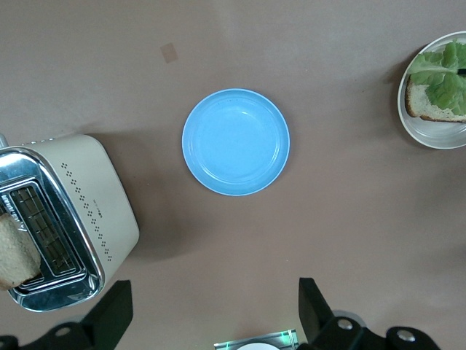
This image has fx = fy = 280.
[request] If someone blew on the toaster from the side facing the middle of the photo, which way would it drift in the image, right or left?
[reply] left
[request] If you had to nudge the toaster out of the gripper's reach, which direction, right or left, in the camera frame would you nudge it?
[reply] left
